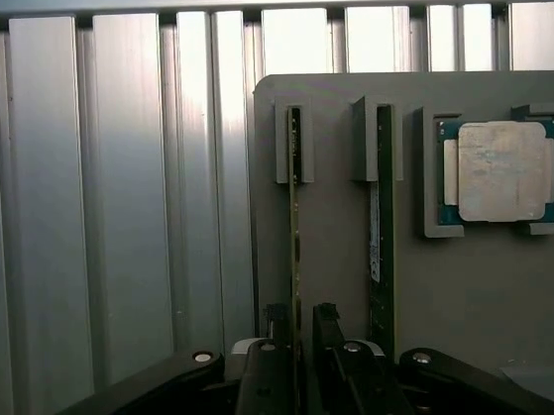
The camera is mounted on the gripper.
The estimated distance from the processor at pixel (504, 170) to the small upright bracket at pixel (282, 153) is 96 mm.
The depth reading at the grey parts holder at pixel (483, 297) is 182 mm.
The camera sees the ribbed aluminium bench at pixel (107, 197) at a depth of 186 mm.
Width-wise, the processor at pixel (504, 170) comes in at 49 mm.
